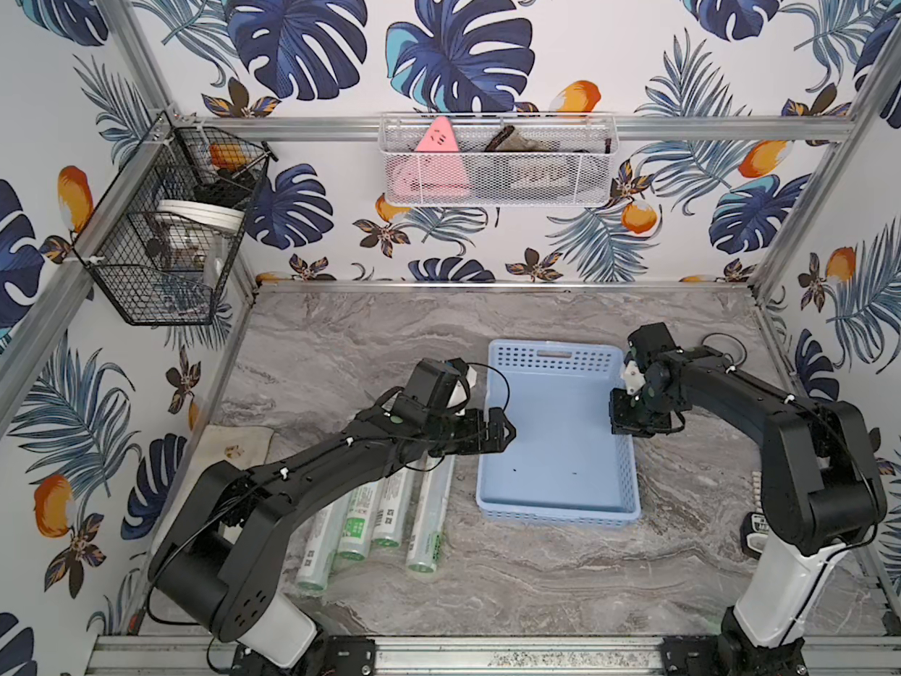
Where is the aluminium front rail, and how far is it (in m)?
(853, 674), 0.769 m
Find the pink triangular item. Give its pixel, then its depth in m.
(440, 135), 0.900 m
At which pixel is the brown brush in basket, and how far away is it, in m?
(506, 140), 0.923 m
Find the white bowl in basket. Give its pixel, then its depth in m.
(217, 215), 0.815 m
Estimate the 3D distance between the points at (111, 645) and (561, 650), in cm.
65.5
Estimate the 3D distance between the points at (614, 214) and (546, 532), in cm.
64.9
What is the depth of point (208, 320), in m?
0.79
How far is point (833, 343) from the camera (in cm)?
102.2
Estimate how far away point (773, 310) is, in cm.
123.7
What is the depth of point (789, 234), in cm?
112.8
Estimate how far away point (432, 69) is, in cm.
89.2
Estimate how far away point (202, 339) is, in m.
1.09
